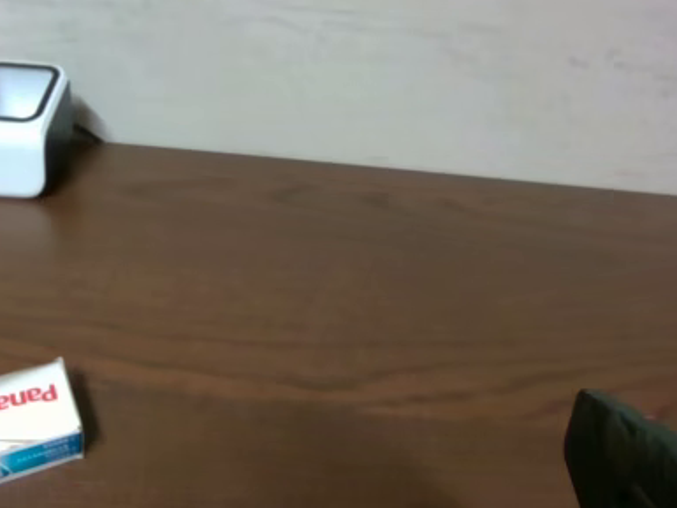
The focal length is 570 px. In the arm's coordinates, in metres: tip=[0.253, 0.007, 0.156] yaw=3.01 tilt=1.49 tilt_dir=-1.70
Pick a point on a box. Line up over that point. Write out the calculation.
Box: at (23, 398)
Spot straight below the gripper: below the picture
Gap right in the picture: about -0.111 m
Gap up in the picture: about 0.131 m
Picture right, in the arm's axes = (cos(yaw), sin(yaw)) = (cos(3.01), sin(3.01)) = (-0.991, 0.131)
Picture up, in the arm's axes = (-sin(yaw), cos(yaw)) = (-0.131, -0.991)
Move = gap right * picture right + gap up * picture up = -0.111 * (-0.991, 0.131) + 0.131 * (-0.131, -0.991) = (0.093, -0.144) m
New position = tip + move = (0.253, 0.007) + (0.093, -0.144) = (0.346, -0.137) m
Length of the move = sqrt(0.093^2 + (-0.144)^2) = 0.171 m
Lined up to begin with (within 0.02 m)? 0.171 >= 0.02, so no
